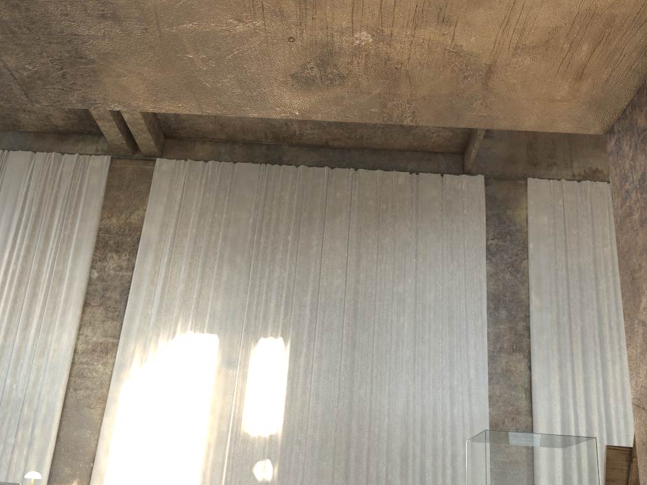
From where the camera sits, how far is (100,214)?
44.4ft

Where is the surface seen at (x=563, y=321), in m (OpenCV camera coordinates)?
(5.04, 1.66, 12.09)

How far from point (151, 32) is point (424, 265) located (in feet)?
31.1

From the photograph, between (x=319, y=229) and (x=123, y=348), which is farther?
(x=319, y=229)

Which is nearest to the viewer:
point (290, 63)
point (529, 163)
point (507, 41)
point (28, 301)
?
point (507, 41)

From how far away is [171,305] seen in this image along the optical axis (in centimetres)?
1245

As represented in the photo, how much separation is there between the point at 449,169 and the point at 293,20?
10.6 meters

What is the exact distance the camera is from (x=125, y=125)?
1386 centimetres

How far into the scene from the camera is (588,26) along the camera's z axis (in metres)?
3.77

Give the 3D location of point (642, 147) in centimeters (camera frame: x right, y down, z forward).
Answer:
(214, -63, 403)

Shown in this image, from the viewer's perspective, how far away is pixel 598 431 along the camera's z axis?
1112 cm

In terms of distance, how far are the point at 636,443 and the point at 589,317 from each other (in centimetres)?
924

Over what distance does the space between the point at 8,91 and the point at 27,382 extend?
889 centimetres

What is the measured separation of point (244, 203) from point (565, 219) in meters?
7.22

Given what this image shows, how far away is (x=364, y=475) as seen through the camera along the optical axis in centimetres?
1080

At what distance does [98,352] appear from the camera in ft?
39.8

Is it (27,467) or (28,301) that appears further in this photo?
(28,301)

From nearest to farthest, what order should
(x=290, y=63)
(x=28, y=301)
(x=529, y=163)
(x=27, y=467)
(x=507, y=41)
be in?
(x=507, y=41) → (x=290, y=63) → (x=27, y=467) → (x=28, y=301) → (x=529, y=163)

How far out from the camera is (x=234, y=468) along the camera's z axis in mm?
10799

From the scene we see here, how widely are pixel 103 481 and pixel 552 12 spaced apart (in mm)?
10868

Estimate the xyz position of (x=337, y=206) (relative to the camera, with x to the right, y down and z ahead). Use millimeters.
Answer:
(323, -808, 13456)

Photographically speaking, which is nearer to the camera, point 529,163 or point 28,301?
point 28,301

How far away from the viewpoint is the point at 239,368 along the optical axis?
11705mm
